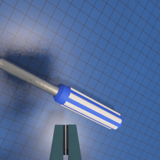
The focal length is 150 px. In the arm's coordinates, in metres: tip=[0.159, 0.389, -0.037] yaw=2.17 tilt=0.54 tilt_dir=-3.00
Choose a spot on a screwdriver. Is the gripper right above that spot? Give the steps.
Screwdriver: at (61, 94)
Going straight down, the gripper lands at: (54, 109)
Offset right in the picture ≈ 0.004 m
Offset up in the picture ≈ 0.020 m
Picture right, in the arm's axes = (cos(yaw), sin(yaw)) = (cos(2.17), sin(2.17)) = (-0.564, 0.826)
Picture up, in the arm's axes = (-sin(yaw), cos(yaw)) = (-0.826, -0.564)
Move = offset right × picture right + offset up × picture up = 0.004 × (-0.564, 0.826) + 0.020 × (-0.826, -0.564) = (-0.019, -0.008) m
Goal = tip + move = (0.159, 0.389) + (-0.019, -0.008) = (0.140, 0.381) m
Length of the move = √((-0.019)² + (-0.008)²) = 0.021 m
Lined up (within 0.02 m)? 0.021 ≥ 0.02, so no
